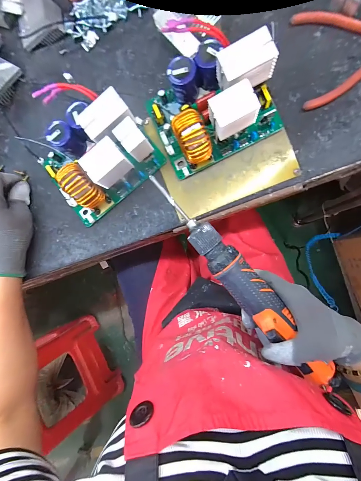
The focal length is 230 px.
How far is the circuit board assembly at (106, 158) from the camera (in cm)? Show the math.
Opposite edges: (46, 84), (123, 199)
True size ≈ 17.9 cm
Size in pixels = √((123 − 46)² + (199 − 84)²) = 138 px
Depth = focal length × true size ÷ size in pixels = 230 × 17.9 ÷ 138 = 29.8 cm
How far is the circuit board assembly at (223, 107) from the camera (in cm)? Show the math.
Opposite edges: (189, 15), (188, 177)
True size ≈ 19.7 cm
Size in pixels = √((189 − 188)² + (177 − 15)²) = 162 px
Depth = focal length × true size ÷ size in pixels = 230 × 19.7 ÷ 162 = 28.0 cm
